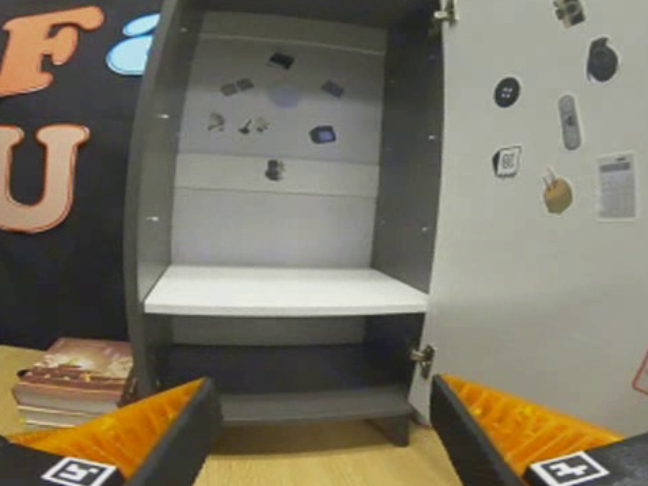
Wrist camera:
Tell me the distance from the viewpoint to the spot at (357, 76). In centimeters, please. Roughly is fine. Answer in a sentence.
From where the picture was taken, the spot at (357, 76) is about 83 cm away.

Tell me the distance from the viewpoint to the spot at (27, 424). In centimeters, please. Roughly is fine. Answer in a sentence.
From where the picture was taken, the spot at (27, 424) is about 53 cm away.

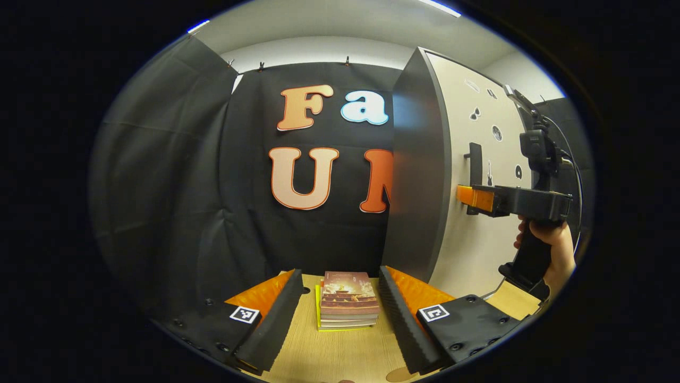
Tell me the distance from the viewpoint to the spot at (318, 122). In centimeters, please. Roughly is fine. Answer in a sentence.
From where the picture was taken, the spot at (318, 122) is about 76 cm away.

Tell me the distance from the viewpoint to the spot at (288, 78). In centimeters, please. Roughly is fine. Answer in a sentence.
From where the picture was taken, the spot at (288, 78) is about 76 cm away.

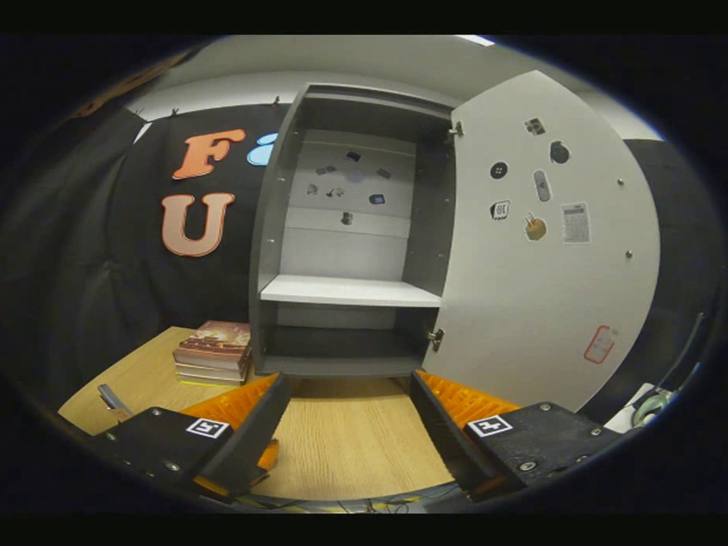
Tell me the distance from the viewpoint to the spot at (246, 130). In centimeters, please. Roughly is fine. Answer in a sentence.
From where the picture was taken, the spot at (246, 130) is about 81 cm away.

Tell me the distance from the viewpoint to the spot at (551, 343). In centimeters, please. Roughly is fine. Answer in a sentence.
From where the picture was taken, the spot at (551, 343) is about 24 cm away.

